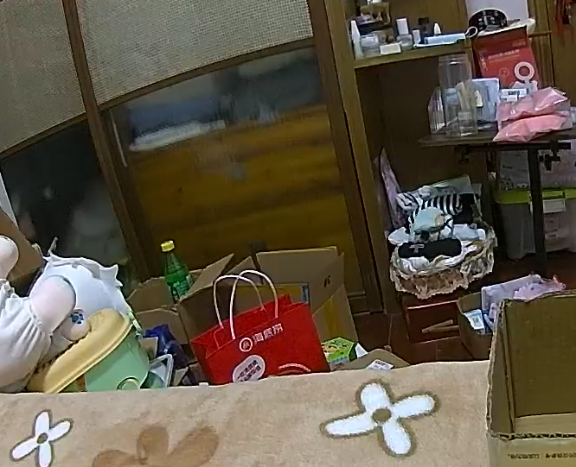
**Question:** What's the depth to the spot at (434, 297)? Reply in plain English.
**Answer:** Seen from the camera, the spot at (434, 297) lies at a depth of 126.9 cm.

**Question:** The spot at (13, 93) — depth? Reply in plain English.
**Answer:** Looking through the camera, the spot at (13, 93) is about 152.8 cm away.

**Question:** Depth estimate for the spot at (400, 432), please. Reply in plain English.
**Answer:** The camera depth at the spot at (400, 432) is 40.2 cm.

**Question:** Farther one, the spot at (250, 456) or the spot at (320, 354)? Reply in plain English.
**Answer:** Ranking the spot at (250, 456) and the spot at (320, 354) by depth, the farther comes out as the spot at (320, 354).

